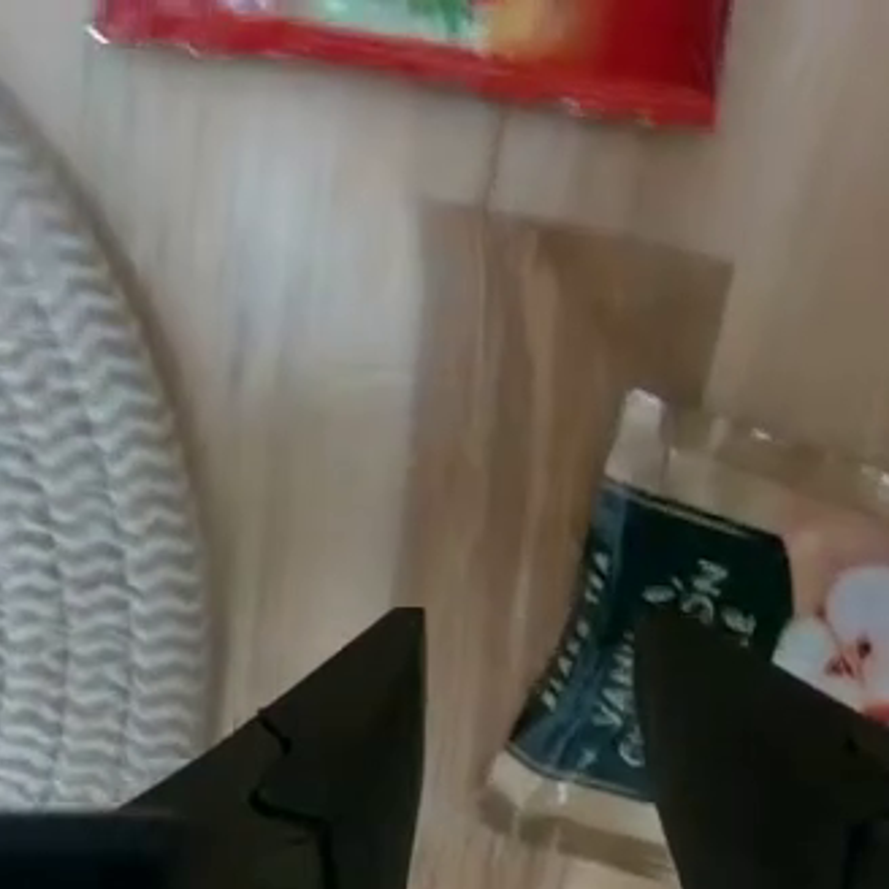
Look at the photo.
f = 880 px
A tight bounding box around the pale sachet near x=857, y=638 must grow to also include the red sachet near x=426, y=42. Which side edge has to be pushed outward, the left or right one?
Left
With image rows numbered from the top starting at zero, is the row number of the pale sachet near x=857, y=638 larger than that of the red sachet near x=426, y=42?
Yes
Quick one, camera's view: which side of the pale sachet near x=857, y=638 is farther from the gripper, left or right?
Right
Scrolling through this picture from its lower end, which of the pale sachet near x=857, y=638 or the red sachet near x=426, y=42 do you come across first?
The pale sachet
